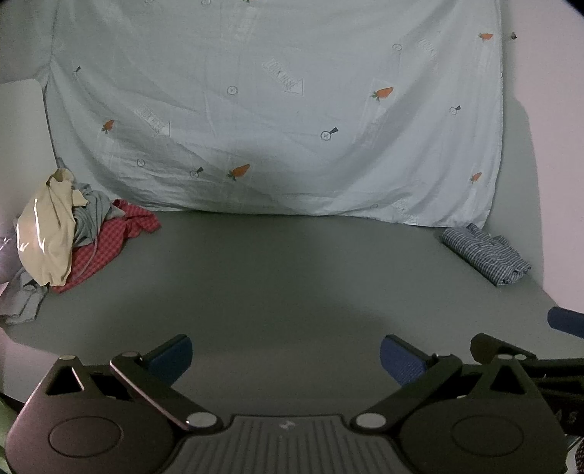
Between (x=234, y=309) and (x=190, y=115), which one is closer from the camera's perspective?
(x=234, y=309)

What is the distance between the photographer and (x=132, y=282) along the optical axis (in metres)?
0.538

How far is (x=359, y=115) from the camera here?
29.71 inches

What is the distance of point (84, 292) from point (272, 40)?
77.9cm

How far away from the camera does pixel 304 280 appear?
0.604 metres

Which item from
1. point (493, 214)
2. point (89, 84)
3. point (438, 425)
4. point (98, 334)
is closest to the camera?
point (438, 425)

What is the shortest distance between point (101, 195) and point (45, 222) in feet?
0.591

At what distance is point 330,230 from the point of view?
2.757 feet

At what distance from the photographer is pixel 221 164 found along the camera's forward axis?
812 millimetres

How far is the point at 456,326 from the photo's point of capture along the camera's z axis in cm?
49.5

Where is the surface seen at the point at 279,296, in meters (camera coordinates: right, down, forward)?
(-0.025, 0.115, 0.546)

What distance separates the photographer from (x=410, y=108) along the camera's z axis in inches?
29.36

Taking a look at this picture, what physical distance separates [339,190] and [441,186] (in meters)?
0.363

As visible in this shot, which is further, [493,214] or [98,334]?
[493,214]

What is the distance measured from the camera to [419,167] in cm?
84.5

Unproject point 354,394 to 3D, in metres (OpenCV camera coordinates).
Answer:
(0.090, 0.221, 0.356)

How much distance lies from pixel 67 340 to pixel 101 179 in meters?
0.630

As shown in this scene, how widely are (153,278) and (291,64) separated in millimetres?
646

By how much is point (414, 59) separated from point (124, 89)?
2.819 feet

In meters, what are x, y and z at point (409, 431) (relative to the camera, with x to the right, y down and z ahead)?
(0.027, 0.043, 0.049)

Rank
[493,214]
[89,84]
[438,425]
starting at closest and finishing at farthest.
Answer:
[438,425] → [89,84] → [493,214]

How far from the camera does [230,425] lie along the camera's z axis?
0.055 metres
